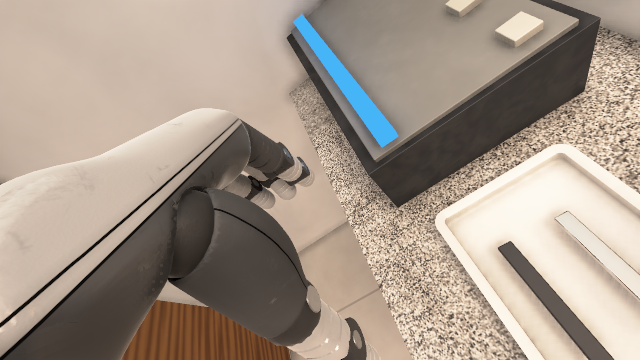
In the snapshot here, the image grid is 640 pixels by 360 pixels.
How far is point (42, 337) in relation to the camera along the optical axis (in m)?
0.06

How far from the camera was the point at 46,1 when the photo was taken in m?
0.59

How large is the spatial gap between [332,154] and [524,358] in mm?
496

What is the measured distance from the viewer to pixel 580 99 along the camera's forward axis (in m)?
0.46

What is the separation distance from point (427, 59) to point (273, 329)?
474mm

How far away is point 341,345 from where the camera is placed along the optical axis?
146 millimetres

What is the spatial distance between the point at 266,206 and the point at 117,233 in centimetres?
21.4

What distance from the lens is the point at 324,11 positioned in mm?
719

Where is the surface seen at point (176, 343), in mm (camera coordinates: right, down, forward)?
(-489, 558, 973)

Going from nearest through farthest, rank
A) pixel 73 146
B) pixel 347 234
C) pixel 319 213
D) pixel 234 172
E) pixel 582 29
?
pixel 234 172, pixel 582 29, pixel 73 146, pixel 319 213, pixel 347 234

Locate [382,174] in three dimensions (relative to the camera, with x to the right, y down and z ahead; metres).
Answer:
(0.098, -0.009, 0.448)

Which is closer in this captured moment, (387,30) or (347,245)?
(387,30)

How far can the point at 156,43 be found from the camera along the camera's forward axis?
70.5 cm

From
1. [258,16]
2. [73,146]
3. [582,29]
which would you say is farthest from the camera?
[73,146]

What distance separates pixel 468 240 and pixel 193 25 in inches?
30.19

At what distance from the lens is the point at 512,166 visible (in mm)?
466

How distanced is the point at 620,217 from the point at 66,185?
542 mm

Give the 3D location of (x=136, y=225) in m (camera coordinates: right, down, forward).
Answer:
(-0.050, 0.012, 0.078)

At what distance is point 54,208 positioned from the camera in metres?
0.07

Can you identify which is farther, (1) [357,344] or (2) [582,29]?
(2) [582,29]

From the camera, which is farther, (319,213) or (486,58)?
(319,213)

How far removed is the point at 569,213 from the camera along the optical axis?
374mm

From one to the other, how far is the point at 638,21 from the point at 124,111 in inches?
43.00
